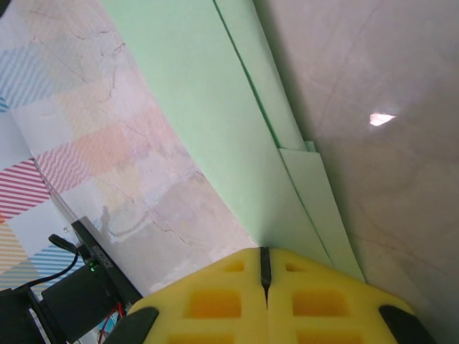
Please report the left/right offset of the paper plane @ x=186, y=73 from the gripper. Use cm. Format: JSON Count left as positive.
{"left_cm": 2.0}
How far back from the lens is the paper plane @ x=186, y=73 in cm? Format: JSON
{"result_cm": 8.6}
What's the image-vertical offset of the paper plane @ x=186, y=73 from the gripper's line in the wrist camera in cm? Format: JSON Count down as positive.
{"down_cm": -4.8}
